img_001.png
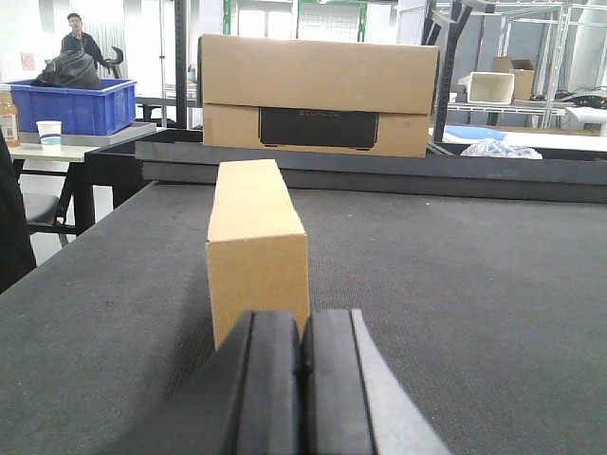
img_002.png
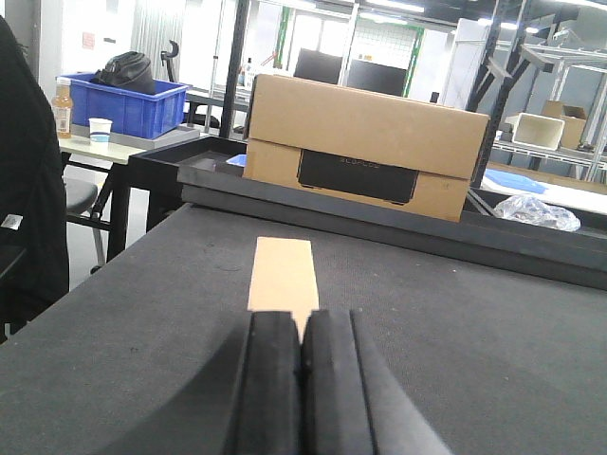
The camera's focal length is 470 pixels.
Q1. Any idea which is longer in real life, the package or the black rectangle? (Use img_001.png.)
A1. The package

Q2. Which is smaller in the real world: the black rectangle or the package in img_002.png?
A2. The black rectangle

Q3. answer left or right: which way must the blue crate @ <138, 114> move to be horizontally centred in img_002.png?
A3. Right

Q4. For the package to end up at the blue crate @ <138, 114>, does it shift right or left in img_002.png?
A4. Left

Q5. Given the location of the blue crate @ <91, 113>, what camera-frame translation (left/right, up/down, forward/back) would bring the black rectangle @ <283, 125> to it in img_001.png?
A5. Left 24.8 inches / up 5.5 inches / forward 22.4 inches

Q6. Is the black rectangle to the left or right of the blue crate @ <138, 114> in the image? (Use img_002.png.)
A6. Right

